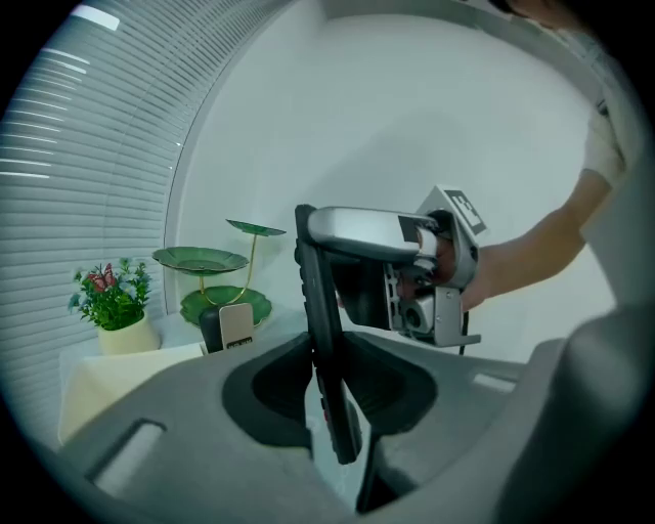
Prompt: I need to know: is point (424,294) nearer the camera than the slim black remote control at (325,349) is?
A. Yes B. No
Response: B

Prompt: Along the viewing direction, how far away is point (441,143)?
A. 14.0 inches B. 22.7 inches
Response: A

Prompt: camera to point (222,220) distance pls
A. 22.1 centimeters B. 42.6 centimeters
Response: B

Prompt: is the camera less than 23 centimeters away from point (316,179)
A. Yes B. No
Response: B

